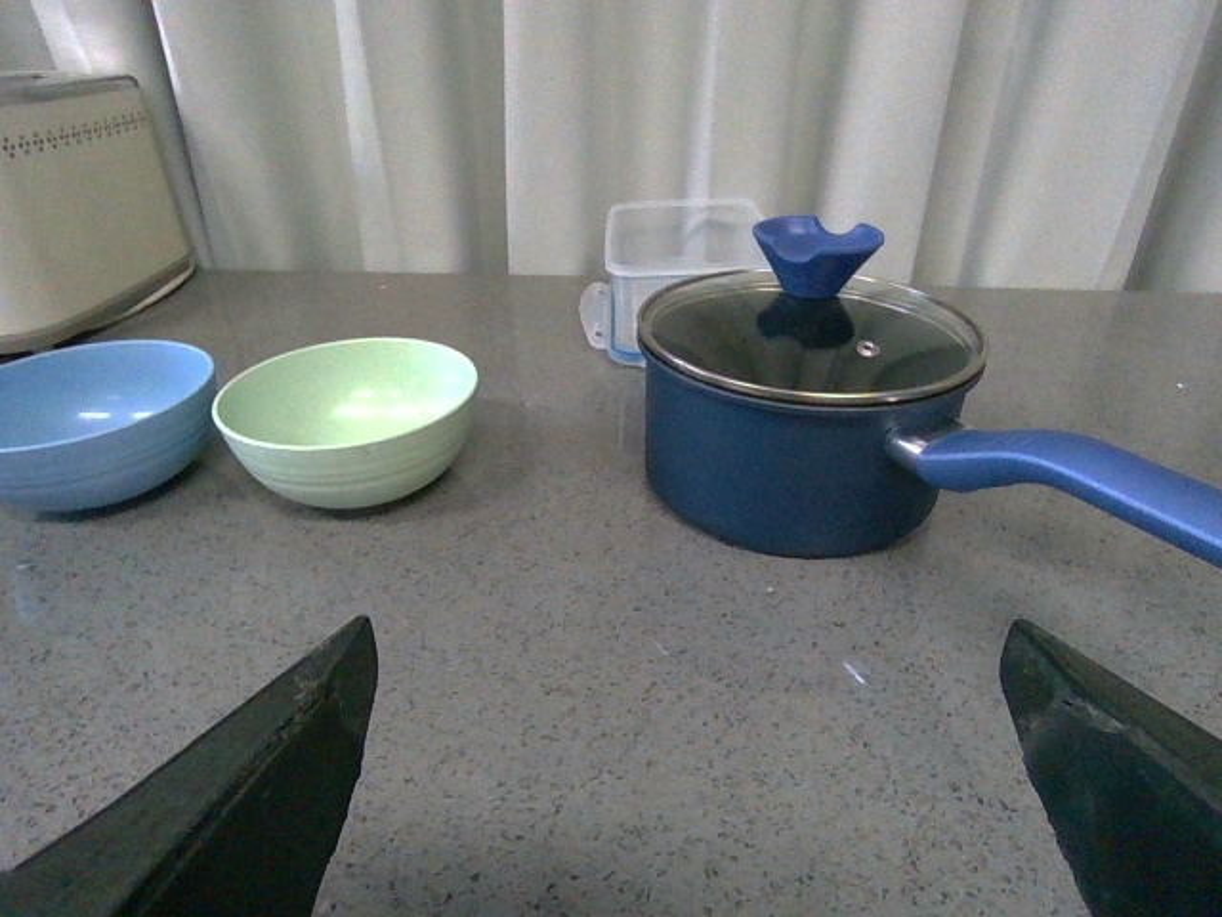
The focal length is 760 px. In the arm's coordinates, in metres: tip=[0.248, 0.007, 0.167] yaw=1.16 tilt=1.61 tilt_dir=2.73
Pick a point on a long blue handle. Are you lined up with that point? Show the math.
Long blue handle: pixel (1169, 505)
Going straight down, the gripper lands: below the picture
Offset right in the picture ≈ 0.165 m
Offset up in the picture ≈ 0.125 m
Picture right, in the arm's axes = (cos(yaw), sin(yaw)) = (cos(1.16), sin(1.16)) = (0.399, 0.917)
Picture up, in the arm's axes = (-sin(yaw), cos(yaw)) = (-0.917, 0.399)
Move = offset right · picture right + offset up · picture up = 0.165 · (0.399, 0.917) + 0.125 · (-0.917, 0.399) = (-0.049, 0.201) m
Goal = tip + move = (0.248, 0.007) + (-0.049, 0.201) = (0.199, 0.208) m
Length of the move = √((-0.049)² + 0.201²) = 0.207 m
Lined up (within 0.02 m)? 0.207 ≥ 0.02, so no
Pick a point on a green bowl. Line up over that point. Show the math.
Green bowl: pixel (340, 425)
Going straight down, the gripper lands: below the picture
Offset right in the picture ≈ -0.173 m
Offset up in the picture ≈ 0.328 m
Picture right, in the arm's axes = (cos(yaw), sin(yaw)) = (cos(1.16), sin(1.16)) = (0.399, 0.917)
Picture up, in the arm's axes = (-sin(yaw), cos(yaw)) = (-0.917, 0.399)
Move = offset right · picture right + offset up · picture up = -0.173 · (0.399, 0.917) + 0.328 · (-0.917, 0.399) = (-0.370, -0.028) m
Goal = tip + move = (0.248, 0.007) + (-0.370, -0.028) = (-0.122, -0.021) m
Length of the move = √((-0.370)² + (-0.028)²) = 0.371 m
Lined up to begin with (within 0.02 m)? 0.371 ≥ 0.02, so no
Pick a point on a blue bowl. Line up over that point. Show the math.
Blue bowl: pixel (146, 430)
Going straight down, the gripper lands: below the picture
Offset right in the picture ≈ -0.241 m
Offset up in the picture ≈ 0.258 m
Picture right, in the arm's axes = (cos(yaw), sin(yaw)) = (cos(1.16), sin(1.16)) = (0.399, 0.917)
Picture up, in the arm's axes = (-sin(yaw), cos(yaw)) = (-0.917, 0.399)
Move = offset right · picture right + offset up · picture up = -0.241 · (0.399, 0.917) + 0.258 · (-0.917, 0.399) = (-0.333, -0.118) m
Goal = tip + move = (0.248, 0.007) + (-0.333, -0.118) = (-0.085, -0.111) m
Length of the move = √((-0.333)² + (-0.118)²) = 0.353 m
Lined up to begin with (within 0.02 m)? 0.353 ≥ 0.02, so no
